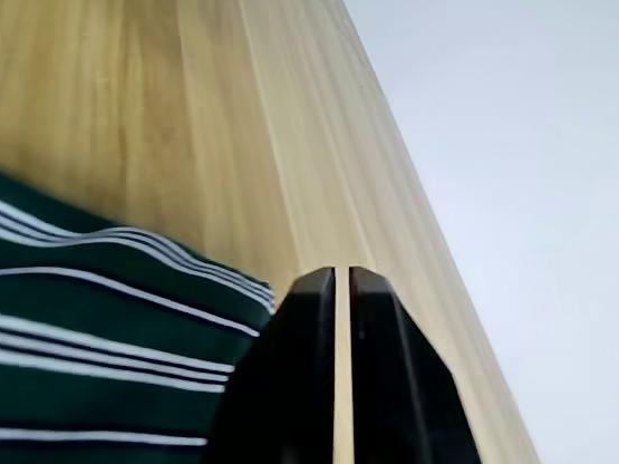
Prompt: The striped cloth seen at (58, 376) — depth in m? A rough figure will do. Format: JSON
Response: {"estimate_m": 0.11}

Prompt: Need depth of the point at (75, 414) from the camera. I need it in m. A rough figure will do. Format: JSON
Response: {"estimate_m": 0.11}

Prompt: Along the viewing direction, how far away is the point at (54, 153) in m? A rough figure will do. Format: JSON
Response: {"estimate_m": 0.15}

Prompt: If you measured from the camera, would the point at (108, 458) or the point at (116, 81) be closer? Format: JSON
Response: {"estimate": "point at (108, 458)"}

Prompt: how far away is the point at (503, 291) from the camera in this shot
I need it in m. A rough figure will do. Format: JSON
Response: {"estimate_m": 0.58}

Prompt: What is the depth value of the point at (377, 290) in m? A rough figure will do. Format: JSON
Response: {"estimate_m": 0.08}

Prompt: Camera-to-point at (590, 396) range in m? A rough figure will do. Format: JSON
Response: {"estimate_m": 0.52}

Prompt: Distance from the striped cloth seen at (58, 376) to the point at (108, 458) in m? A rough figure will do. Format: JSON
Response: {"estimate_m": 0.03}

